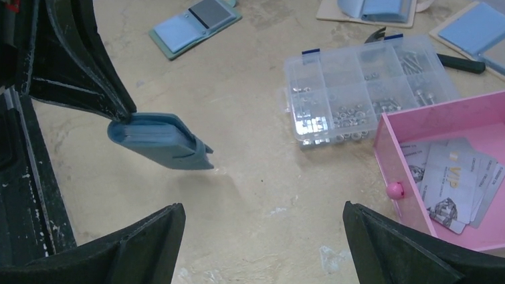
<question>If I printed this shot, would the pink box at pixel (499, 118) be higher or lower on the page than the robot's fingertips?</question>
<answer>higher</answer>
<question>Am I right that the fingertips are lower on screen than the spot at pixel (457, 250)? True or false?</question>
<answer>false</answer>
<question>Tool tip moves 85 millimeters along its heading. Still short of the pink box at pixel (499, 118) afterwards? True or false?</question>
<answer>true</answer>
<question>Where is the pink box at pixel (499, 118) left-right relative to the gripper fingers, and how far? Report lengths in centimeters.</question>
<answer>right: 28.7</answer>
